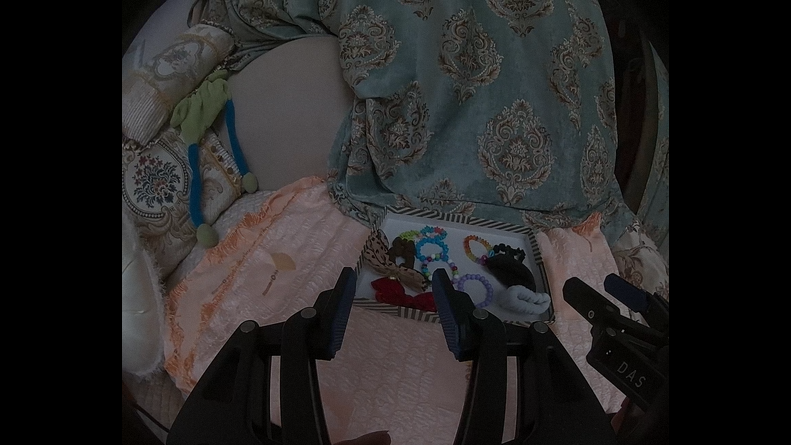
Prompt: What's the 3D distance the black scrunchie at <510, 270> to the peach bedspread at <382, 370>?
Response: About 9.9 inches.

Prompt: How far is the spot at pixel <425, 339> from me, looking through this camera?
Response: About 10.4 inches.

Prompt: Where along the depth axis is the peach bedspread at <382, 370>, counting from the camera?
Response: About 8.9 inches.

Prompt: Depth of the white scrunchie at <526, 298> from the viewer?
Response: About 10.3 inches.

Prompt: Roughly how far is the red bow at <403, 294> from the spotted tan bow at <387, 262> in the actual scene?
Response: About 2.4 inches.

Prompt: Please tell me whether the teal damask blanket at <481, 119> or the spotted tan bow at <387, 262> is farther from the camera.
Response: The teal damask blanket.

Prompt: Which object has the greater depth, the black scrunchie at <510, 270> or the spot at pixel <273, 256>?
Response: The spot at pixel <273, 256>.

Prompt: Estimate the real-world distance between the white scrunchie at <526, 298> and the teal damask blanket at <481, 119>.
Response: About 15.5 inches.

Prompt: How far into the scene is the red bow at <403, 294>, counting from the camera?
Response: About 12.0 inches.

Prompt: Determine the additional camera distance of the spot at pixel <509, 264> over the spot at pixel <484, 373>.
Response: About 10.6 inches.

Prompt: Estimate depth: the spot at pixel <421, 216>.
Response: About 17.6 inches.

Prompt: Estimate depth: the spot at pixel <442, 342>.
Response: About 10.2 inches.

